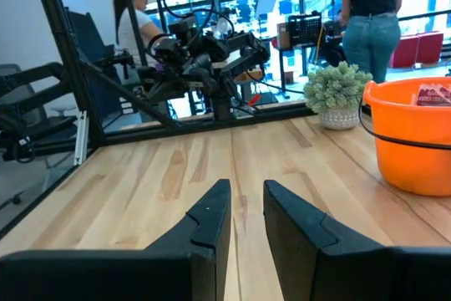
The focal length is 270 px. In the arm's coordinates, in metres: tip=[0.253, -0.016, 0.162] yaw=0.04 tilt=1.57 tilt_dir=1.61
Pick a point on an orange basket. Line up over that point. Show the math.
Orange basket: at (435, 141)
Where the gripper would land: below the image
Gap right in the image ≈ 0.218 m
Gap up in the image ≈ 0.194 m
Image right, in the arm's axes = (cos(yaw), sin(yaw)) = (cos(0.04), sin(0.04)) = (0.999, 0.040)
Image up, in the arm's axes = (-sin(yaw), cos(yaw)) = (-0.040, 0.999)
Move = gap right × image right + gap up × image up = 0.218 × (0.999, 0.040) + 0.194 × (-0.040, 0.999) = (0.210, 0.203) m
New position = tip + move = (0.253, -0.016) + (0.210, 0.203) = (0.463, 0.187) m
Length of the move = √(0.210² + 0.203²) = 0.292 m
Lined up to begin with (within 0.02 m)? 0.292 ≥ 0.02, so no
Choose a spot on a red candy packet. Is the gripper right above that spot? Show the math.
Red candy packet: at (438, 95)
Where the gripper would land: below the image
Gap right in the image ≈ 0.301 m
Gap up in the image ≈ 0.310 m
Image right, in the arm's axes = (cos(yaw), sin(yaw)) = (cos(0.04), sin(0.04)) = (0.999, 0.040)
Image up, in the arm's axes = (-sin(yaw), cos(yaw)) = (-0.040, 0.999)
Move = gap right × image right + gap up × image up = 0.301 × (0.999, 0.040) + 0.310 × (-0.040, 0.999) = (0.288, 0.322) m
New position = tip + move = (0.253, -0.016) + (0.288, 0.322) = (0.541, 0.306) m
Length of the move = √(0.288² + 0.322²) = 0.432 m
Lined up (within 0.02 m)? 0.432 ≥ 0.02, so no
